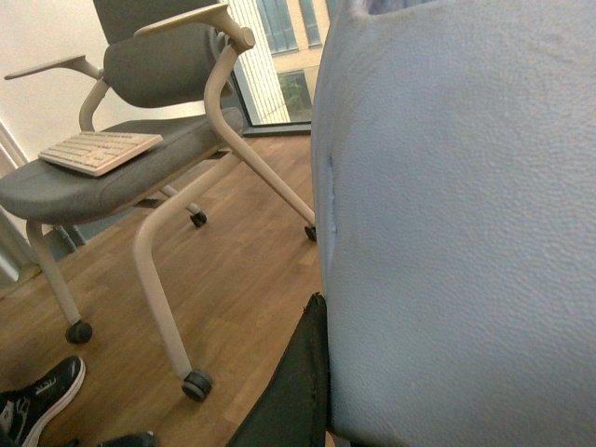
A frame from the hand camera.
Depth of the black shoe at (x=40, y=400) from the viewer? A rough figure will do.
=> 79 cm
Before I pick it up, is the caster wheel at (x=197, y=382) wider than 8 cm?
=> Nope
Any idea how far the keyboard at (x=96, y=158) is from the caster wheel at (x=197, y=382)? A rough figure will do.
=> 45 cm
